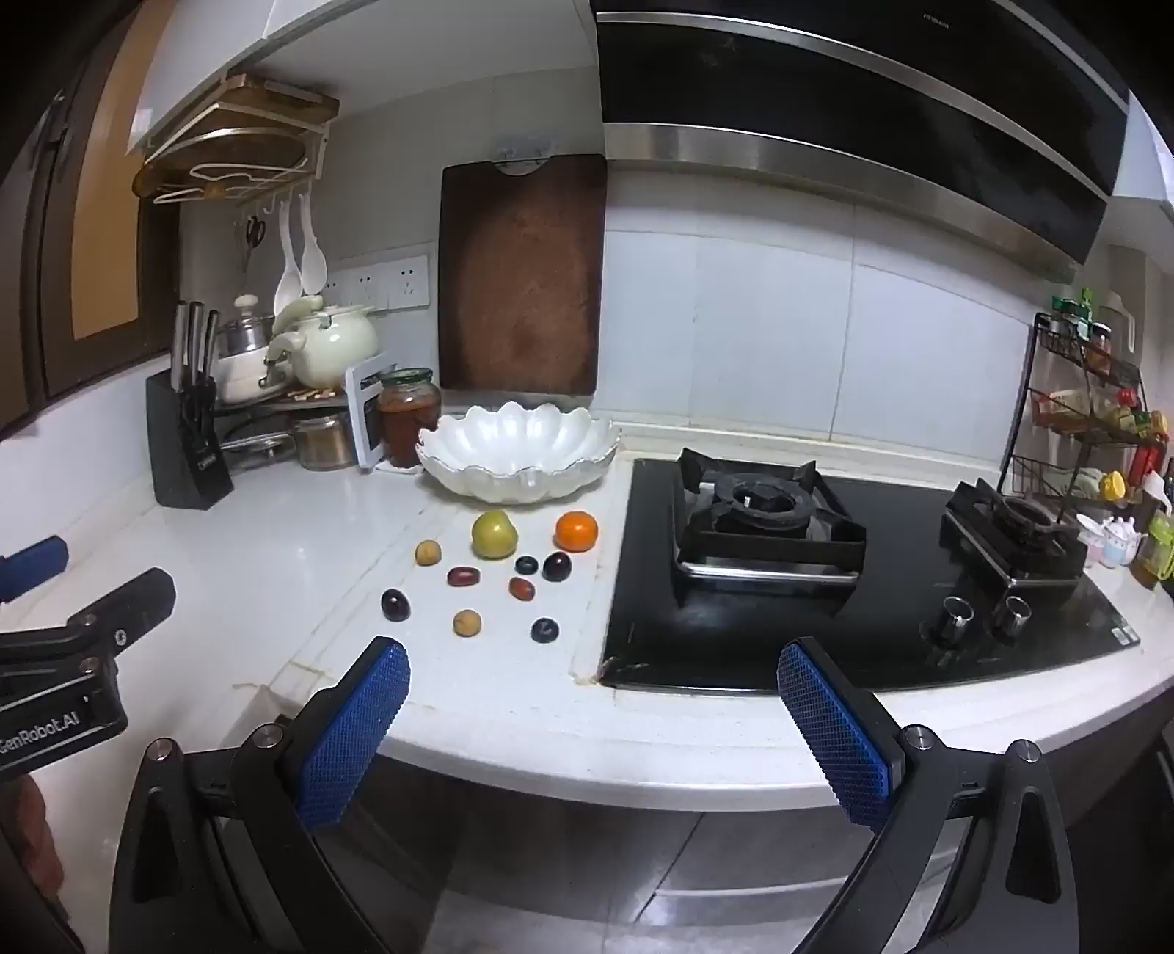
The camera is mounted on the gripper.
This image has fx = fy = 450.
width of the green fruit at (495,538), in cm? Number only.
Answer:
4.6
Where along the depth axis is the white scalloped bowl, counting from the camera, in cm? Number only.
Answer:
68.6
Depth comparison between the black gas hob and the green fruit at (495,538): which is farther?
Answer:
green fruit
